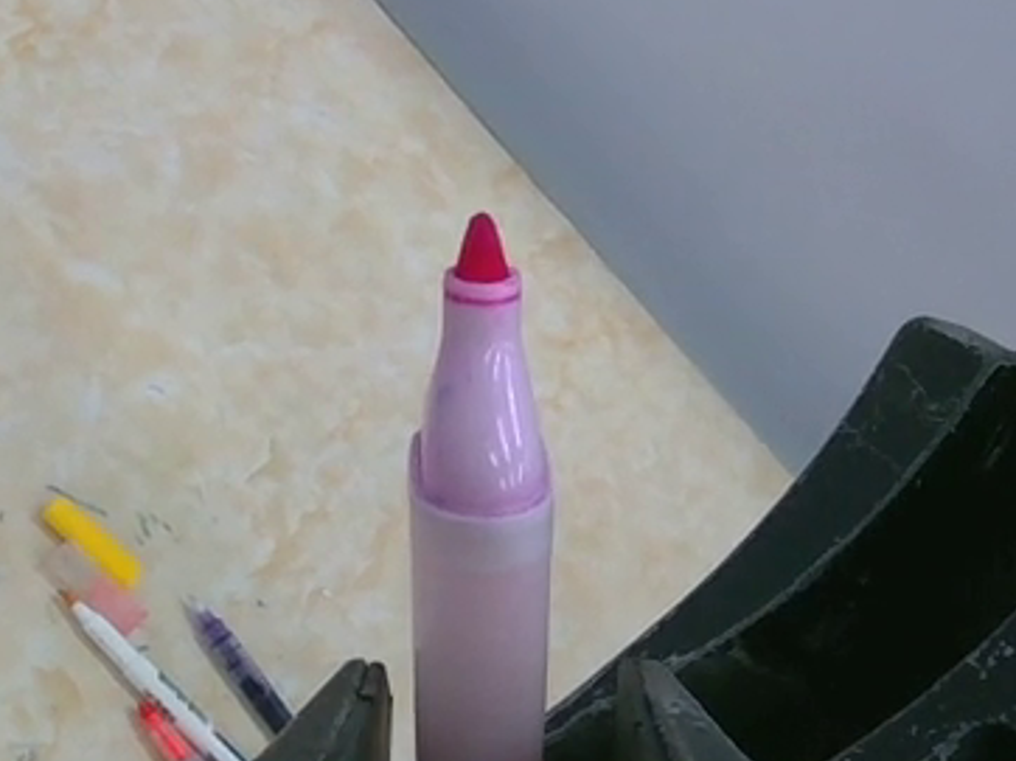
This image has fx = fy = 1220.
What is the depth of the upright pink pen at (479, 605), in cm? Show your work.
True span ≈ 1.4 cm
Endpoints: (413, 605), (548, 605)
Apparent span = 548 − 413 = 135 px
Distance = focal length × true span ÷ apparent span = 1220 × 1.4 ÷ 135 = 12.7 cm
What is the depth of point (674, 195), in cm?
75.0
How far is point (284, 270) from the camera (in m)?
0.570
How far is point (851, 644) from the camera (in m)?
0.176
